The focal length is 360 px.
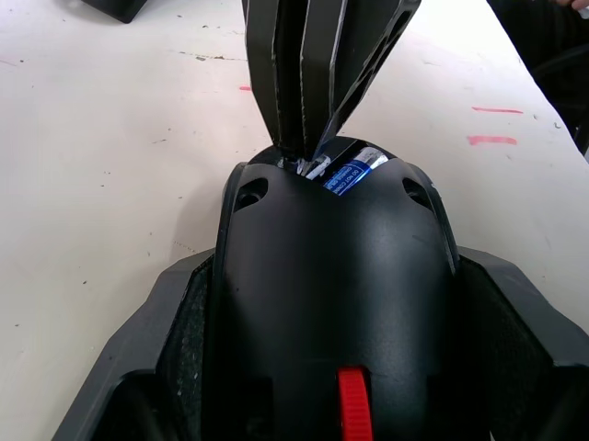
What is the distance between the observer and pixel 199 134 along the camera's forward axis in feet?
0.443

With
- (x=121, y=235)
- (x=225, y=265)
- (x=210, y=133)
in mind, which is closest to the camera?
(x=225, y=265)

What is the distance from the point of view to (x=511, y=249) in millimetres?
119

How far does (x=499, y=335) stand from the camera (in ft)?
0.220

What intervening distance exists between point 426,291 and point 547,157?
11.0 centimetres

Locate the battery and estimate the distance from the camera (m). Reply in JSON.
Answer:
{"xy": [350, 174], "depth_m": 0.091}

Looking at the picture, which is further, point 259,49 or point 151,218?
point 151,218

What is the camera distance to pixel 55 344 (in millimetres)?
89

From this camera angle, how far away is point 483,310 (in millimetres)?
73

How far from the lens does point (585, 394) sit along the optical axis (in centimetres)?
5.3

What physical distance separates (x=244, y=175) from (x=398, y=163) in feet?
0.138

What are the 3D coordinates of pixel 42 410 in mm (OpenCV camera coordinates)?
(-58, 44, 81)

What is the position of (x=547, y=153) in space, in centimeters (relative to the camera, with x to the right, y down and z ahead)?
(10.5, -2.8, 14.8)

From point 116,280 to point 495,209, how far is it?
0.127 meters

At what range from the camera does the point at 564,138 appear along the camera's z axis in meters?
0.154

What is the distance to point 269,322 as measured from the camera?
72 mm

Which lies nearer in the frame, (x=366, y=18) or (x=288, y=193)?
(x=366, y=18)

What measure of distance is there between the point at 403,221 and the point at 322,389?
0.138ft
